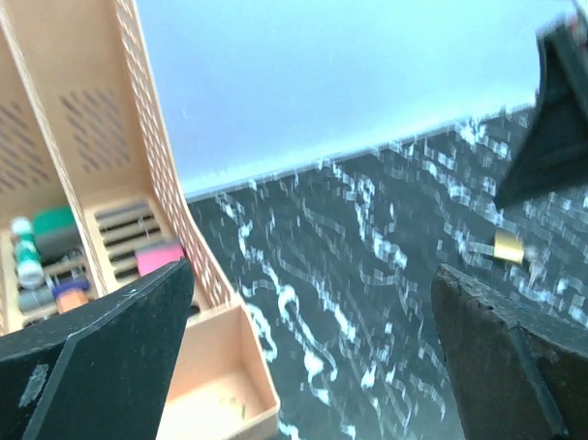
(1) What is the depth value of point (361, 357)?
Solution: Close to 36.1 cm.
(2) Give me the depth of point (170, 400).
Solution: Roughly 32.2 cm.
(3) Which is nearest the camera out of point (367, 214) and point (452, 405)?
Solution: Should be point (452, 405).
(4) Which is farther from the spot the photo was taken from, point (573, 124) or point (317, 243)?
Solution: Point (317, 243) is further.
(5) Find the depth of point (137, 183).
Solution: Point (137, 183) sits about 49.0 cm away.
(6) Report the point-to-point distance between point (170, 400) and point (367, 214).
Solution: Approximately 29.7 cm.
